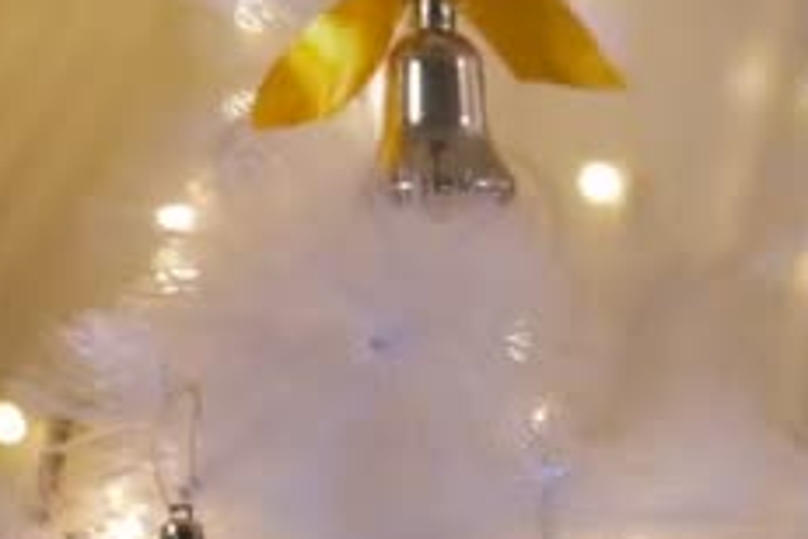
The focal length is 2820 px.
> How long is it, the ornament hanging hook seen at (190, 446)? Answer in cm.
2.6
